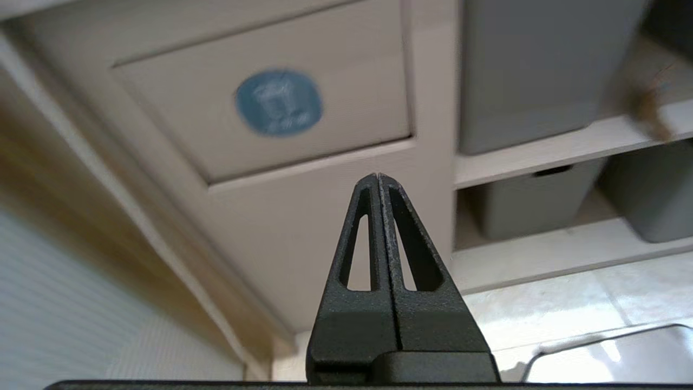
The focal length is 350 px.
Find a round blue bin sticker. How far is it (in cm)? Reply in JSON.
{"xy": [278, 96], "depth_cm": 39.8}
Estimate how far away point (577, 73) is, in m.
0.486
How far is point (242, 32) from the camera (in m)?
0.336
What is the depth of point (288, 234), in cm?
58.4
